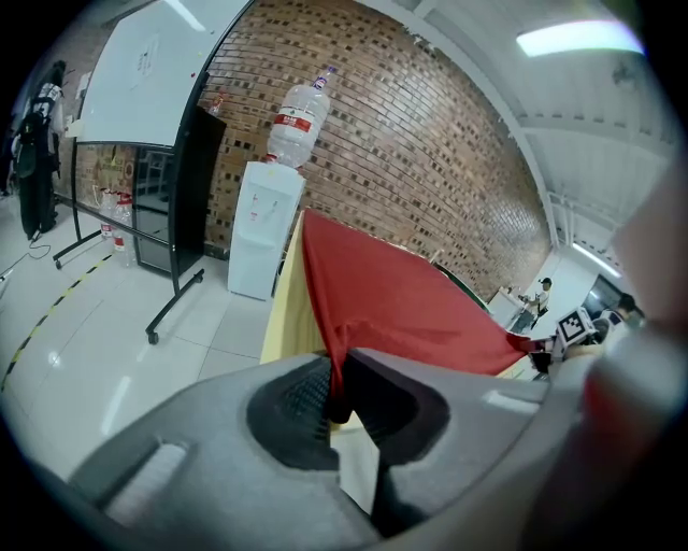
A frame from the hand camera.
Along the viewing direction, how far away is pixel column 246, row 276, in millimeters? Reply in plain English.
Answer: The z-distance from the camera to pixel column 246, row 276 is 951 mm.
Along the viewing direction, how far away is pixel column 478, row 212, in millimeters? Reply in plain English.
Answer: The z-distance from the camera to pixel column 478, row 212 is 1451 mm.
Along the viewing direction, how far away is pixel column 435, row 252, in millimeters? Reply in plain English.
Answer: The z-distance from the camera to pixel column 435, row 252 is 1611 mm.
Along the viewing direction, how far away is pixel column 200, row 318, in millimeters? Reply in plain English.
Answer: The z-distance from the camera to pixel column 200, row 318 is 752 mm.
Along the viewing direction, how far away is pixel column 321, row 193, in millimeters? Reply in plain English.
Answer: The z-distance from the camera to pixel column 321, row 193 is 1140 mm.
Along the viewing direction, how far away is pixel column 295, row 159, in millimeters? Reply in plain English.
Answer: The z-distance from the camera to pixel column 295, row 159 is 780 mm.
